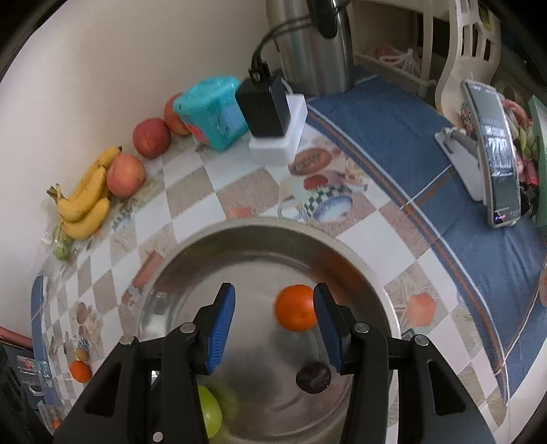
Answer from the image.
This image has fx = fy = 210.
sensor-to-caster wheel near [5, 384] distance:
Not found.
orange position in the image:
[296, 308]
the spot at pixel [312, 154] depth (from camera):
23.0 centimetres.
